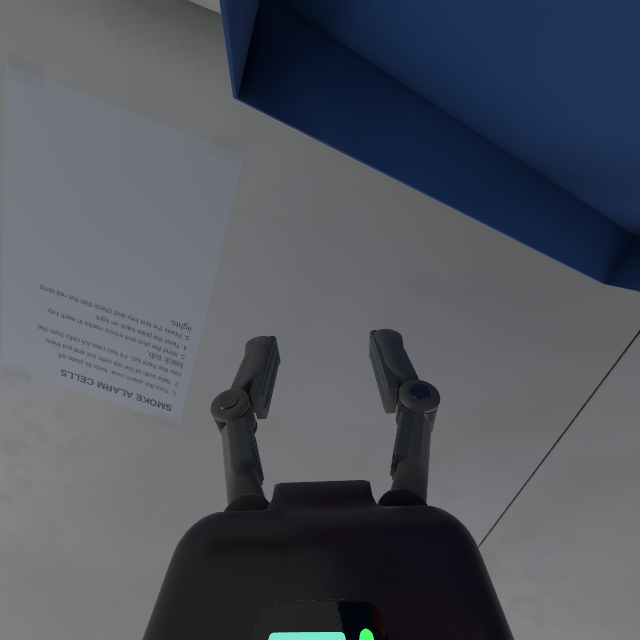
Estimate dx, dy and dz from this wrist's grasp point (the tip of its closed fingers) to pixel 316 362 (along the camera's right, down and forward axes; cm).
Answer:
(-0.5, 2.9, 17.1)

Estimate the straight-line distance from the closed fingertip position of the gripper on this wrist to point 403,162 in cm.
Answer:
10.8

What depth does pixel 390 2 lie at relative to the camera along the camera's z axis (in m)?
0.090

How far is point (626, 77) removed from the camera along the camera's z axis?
0.085m

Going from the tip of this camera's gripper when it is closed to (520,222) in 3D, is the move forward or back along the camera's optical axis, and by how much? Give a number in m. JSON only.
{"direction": "forward", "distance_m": 0.051}

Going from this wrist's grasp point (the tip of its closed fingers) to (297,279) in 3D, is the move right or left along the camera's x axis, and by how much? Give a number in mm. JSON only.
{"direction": "left", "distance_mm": 24}

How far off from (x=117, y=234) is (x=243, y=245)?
0.403 feet

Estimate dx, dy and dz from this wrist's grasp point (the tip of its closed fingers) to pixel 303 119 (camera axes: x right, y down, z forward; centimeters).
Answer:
(-0.9, -10.7, 0.4)

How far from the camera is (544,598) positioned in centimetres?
37.1

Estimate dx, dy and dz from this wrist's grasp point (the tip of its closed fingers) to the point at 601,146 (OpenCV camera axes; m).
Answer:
(0.122, -0.093, 0.000)

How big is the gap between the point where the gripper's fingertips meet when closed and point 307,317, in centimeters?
15.9

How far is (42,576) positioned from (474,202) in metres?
0.728

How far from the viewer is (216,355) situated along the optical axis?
29.3 centimetres

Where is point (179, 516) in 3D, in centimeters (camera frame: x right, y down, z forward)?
(-18.7, 26.2, 36.2)

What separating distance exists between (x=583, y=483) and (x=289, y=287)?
1.335ft

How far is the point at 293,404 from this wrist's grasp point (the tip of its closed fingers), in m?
0.205

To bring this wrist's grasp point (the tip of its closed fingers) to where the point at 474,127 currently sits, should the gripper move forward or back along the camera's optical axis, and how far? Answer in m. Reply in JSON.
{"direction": "forward", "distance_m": 0.021}

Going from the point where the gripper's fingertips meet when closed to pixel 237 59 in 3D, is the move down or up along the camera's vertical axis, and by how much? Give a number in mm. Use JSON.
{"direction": "up", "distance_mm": 105}

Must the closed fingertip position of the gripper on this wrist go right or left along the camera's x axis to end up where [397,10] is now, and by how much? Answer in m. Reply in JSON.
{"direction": "right", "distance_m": 0.024}

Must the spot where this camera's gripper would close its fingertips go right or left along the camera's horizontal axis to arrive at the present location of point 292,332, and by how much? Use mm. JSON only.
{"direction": "left", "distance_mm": 30}
